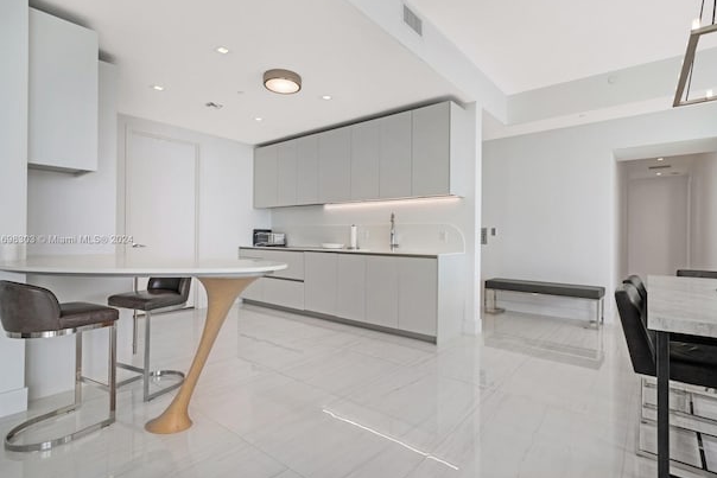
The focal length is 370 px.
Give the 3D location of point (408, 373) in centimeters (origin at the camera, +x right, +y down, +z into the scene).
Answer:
(40, 106, 288)

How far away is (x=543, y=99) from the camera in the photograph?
174 inches

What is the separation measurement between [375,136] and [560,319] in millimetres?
3312

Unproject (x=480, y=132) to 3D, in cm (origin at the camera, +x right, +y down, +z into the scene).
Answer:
(136, -119, 406)

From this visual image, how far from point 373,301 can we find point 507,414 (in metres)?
2.05

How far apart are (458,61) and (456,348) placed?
2.79m

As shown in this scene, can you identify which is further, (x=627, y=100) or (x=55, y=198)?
(x=627, y=100)

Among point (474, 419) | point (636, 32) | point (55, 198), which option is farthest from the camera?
point (636, 32)

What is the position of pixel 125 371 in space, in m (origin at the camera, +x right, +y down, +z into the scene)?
(-1.79, 1.02, 2.82)

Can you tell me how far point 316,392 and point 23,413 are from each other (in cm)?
170

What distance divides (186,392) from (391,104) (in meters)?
3.40

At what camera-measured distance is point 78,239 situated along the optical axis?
266 cm

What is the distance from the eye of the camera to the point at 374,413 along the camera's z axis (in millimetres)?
2199

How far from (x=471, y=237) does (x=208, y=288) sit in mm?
2961

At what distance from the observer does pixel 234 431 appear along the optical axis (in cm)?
197

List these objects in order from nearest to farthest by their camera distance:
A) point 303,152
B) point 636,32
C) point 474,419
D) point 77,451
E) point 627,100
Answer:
point 77,451 < point 474,419 < point 636,32 < point 627,100 < point 303,152

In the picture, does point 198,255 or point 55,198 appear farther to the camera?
point 198,255

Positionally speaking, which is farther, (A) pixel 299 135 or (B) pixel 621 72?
(A) pixel 299 135

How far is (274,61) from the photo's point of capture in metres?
3.13

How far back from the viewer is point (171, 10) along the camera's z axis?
8.01 ft

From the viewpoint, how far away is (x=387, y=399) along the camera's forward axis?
7.87 feet

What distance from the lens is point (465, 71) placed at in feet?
12.1

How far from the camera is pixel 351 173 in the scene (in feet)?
15.2
